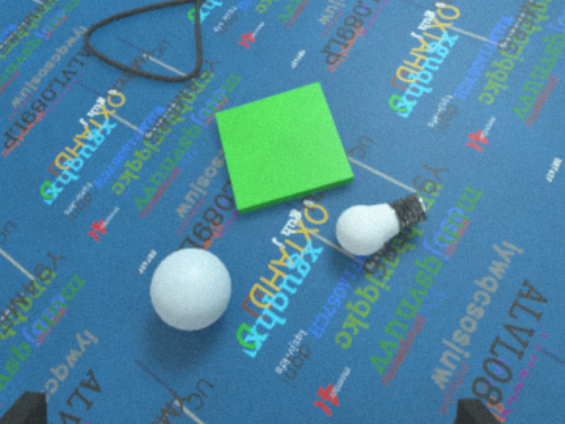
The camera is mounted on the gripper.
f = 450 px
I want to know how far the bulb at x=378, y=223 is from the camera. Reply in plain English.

It's roughly 23.8 centimeters from the lens.

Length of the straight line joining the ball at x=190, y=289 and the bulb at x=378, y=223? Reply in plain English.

About 10.3 centimeters.

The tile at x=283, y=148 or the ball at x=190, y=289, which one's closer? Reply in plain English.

The ball is in front.

